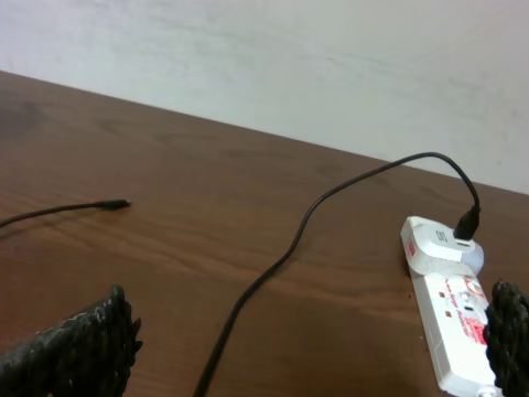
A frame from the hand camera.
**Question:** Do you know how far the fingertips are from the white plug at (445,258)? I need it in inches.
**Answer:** 11.0 inches

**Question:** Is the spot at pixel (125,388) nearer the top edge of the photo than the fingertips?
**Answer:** no

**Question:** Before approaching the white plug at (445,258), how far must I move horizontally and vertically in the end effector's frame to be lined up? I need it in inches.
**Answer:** 5.2 inches to the right; 4.8 inches down

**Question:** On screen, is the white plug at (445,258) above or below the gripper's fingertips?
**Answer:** above

